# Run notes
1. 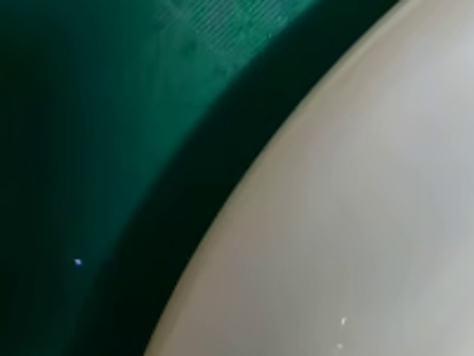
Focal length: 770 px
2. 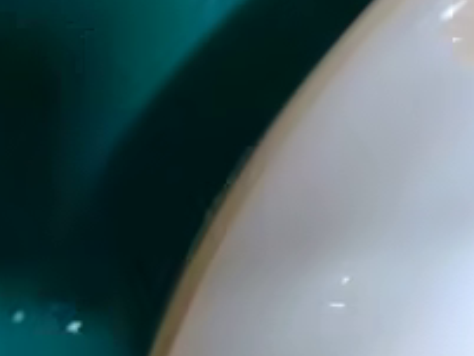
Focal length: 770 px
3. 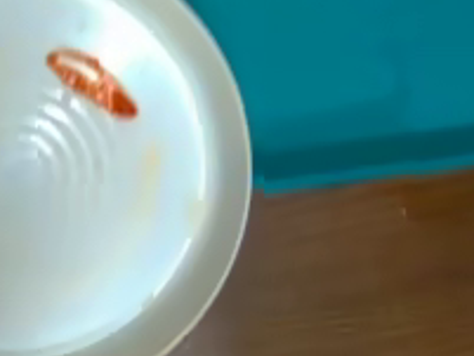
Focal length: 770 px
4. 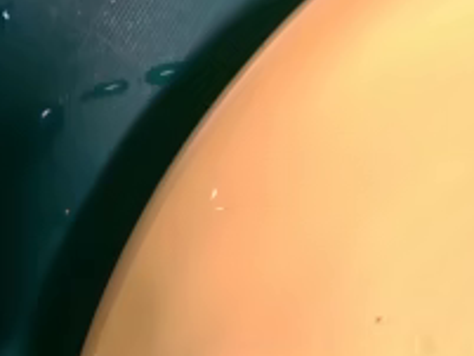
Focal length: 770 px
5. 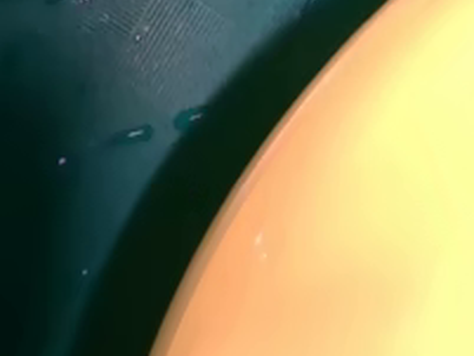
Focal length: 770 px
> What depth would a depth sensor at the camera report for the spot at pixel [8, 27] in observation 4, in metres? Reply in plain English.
0.099 metres, roughly.
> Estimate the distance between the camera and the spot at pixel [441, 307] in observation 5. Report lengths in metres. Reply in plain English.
It's about 0.105 metres away.
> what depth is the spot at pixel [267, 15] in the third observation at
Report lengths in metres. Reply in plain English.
That's 0.334 metres.
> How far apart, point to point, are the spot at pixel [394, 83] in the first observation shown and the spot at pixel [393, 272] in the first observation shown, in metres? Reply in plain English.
I'd say 0.024 metres.
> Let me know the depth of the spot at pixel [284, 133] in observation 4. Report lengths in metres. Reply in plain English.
0.106 metres, roughly.
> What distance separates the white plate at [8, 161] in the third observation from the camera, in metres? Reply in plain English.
0.307 metres, roughly.
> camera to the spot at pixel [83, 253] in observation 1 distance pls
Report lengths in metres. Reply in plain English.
It's 0.098 metres away.
